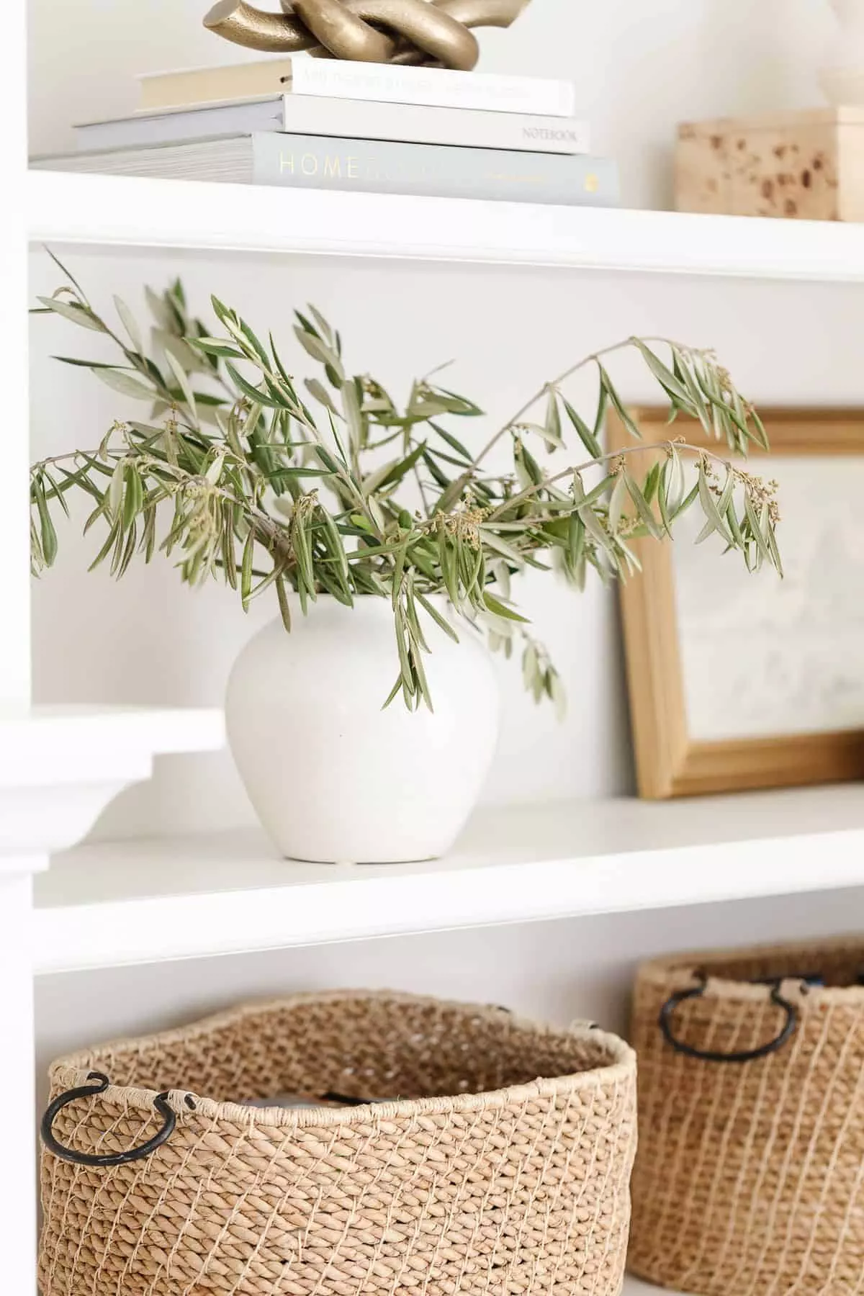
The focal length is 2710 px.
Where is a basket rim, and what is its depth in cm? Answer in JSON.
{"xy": [359, 1114], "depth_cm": 153.2}
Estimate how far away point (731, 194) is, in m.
1.845
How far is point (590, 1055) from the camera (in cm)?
169.9
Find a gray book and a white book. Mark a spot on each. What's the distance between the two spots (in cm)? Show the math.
Gray book: pixel (363, 168), depth ~ 153.9 cm
White book: pixel (340, 126), depth ~ 153.0 cm
Difference across the image ~ 2.5 cm
Depth difference = 153.9 - 153.0 = 0.9 cm
Straight-line distance = sqrt(difference across the image**2 + depth difference**2) = sqrt(2.5**2 + 0.9**2) = 2.7 cm
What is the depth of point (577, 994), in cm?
195.9
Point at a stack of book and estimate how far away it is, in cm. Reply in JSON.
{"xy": [354, 129], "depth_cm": 153.3}
